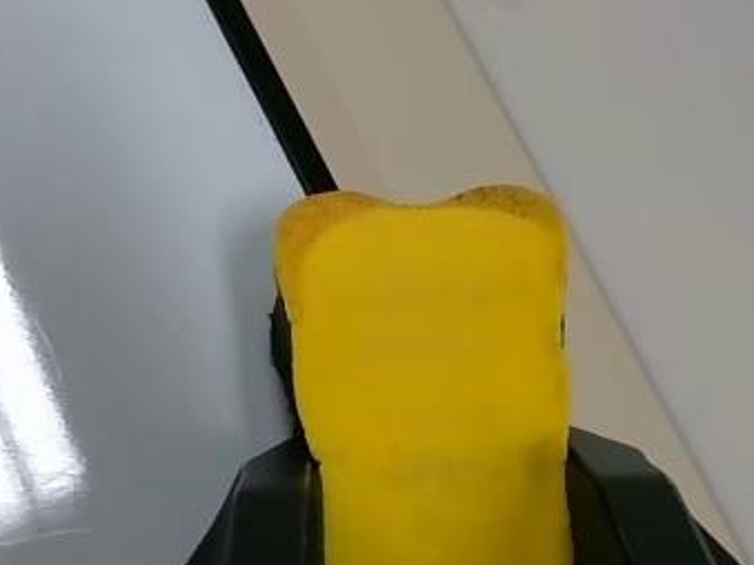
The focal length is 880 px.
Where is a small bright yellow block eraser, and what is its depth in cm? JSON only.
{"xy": [425, 308], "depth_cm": 9.0}
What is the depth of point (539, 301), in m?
0.092
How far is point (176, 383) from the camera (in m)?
0.104
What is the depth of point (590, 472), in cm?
8.3
